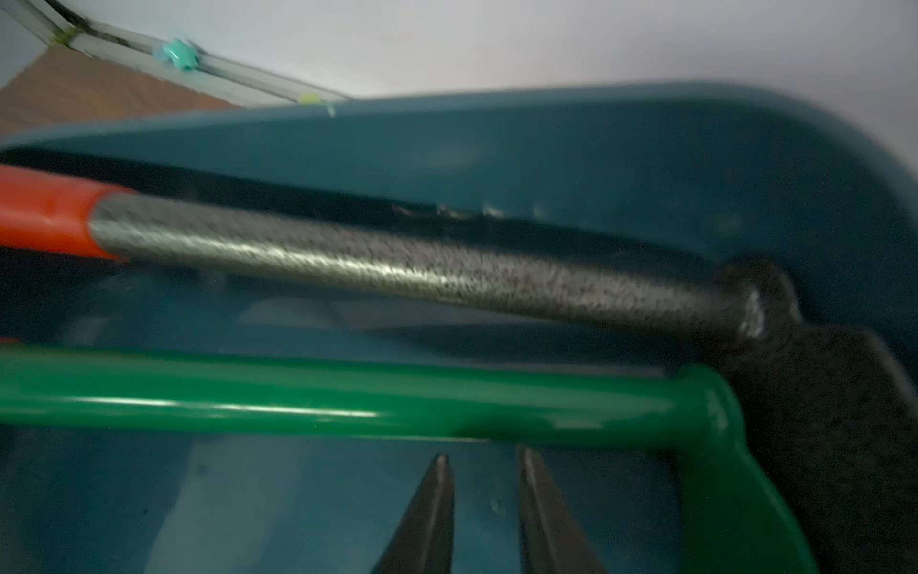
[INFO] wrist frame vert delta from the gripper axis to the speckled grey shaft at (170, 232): Up by 5.6 centimeters
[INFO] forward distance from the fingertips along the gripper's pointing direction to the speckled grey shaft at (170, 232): 4.2 centimeters
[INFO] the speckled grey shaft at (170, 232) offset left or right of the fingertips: Left by 10.4 centimeters
